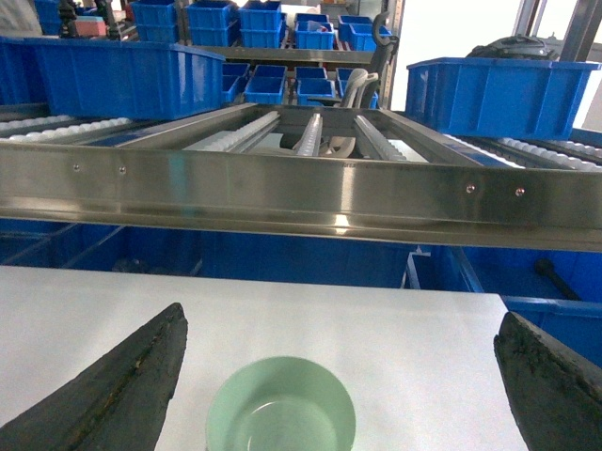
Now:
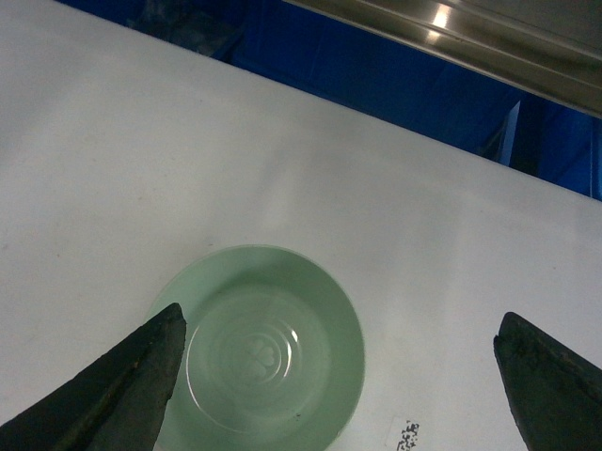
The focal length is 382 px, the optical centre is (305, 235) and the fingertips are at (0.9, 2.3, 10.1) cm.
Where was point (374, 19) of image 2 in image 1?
[294, 229]
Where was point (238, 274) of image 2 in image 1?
[255, 391]
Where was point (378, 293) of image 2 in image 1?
[351, 382]
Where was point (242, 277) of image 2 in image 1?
[258, 392]
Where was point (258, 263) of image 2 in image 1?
[267, 375]
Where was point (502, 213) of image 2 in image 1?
[412, 313]
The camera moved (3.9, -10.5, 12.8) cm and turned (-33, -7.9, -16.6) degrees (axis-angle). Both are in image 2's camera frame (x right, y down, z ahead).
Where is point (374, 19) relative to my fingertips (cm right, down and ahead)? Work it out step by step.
In image 1: (294, 229)
Lens distortion: small, but there's too little parallax to triangulate reliably
Depth ≈ 25.8 cm
Right of the camera ≈ 4.7 cm
Down from the camera ≈ -14.8 cm
From the fingertips = (right, down, depth) − fingertips = (4.7, -14.8, 25.8) − (0.9, 2.3, 10.1) = (3.8, -17.1, 15.7) cm
Between the fingers? no
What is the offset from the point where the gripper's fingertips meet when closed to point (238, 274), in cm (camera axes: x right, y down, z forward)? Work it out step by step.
In image 1: (255, 391)
Lens distortion: small
Without the rotation = (255, 391) rotated by (33, 7.9, 16.6) degrees = (301, 153)
Shift in y = 153 − 274 = -121 px
Pixels from centre = 153 − 235 = -82 px
Depth = (focal length × move down − pixels from centre × move ahead) / shift = (382 × (-10.5) − (-82) × 12.8) / (-121) = (-4011 − (-1049.6)) / (-121) = -2961.4 / (-121) = 24.5 cm
Right of the camera = (x − centre x) × depth / focal length = (238 − 305) × 24.5 / 382 = -4.3 cm
Down from the camera = (y − centre y) × depth / focal length = (274 − 235) × 24.5 / 382 = 2.5 cm
From the fingertips = (right, down, depth) − fingertips = (-4.3, 2.5, 24.5) − (0.9, 2.3, 10.1) = (-5.2, 0.2, 14.4) cm
Between the fingers? no
